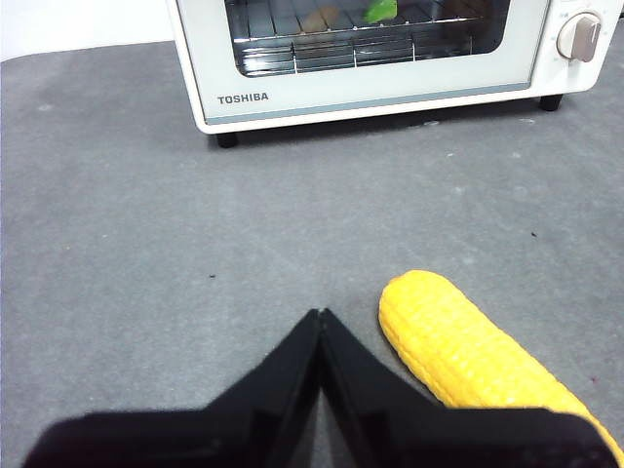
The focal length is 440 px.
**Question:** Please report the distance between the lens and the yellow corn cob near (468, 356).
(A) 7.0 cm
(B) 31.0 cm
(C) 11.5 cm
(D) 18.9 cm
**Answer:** D

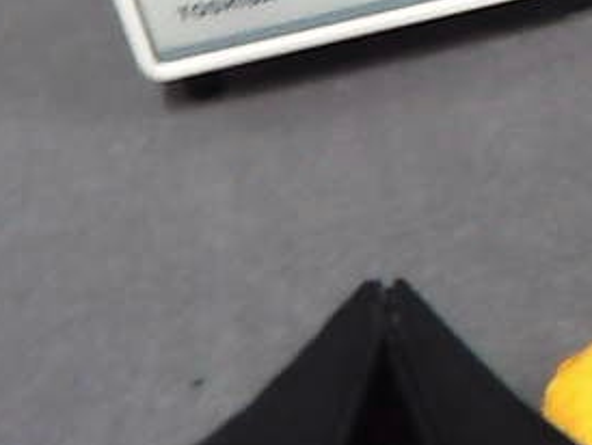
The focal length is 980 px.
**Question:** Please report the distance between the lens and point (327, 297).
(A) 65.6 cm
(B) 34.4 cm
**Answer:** B

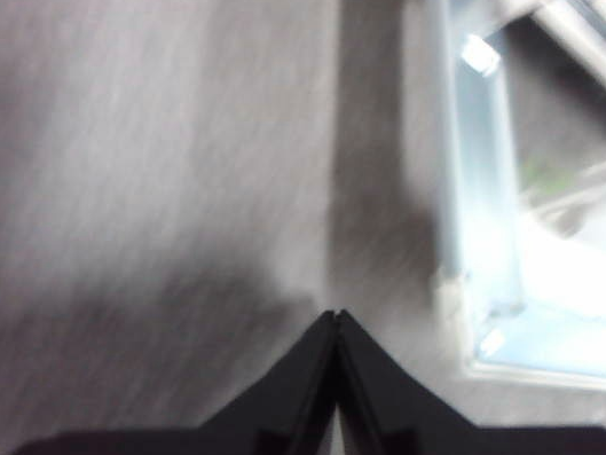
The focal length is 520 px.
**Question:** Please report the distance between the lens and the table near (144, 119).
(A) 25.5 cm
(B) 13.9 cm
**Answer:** B

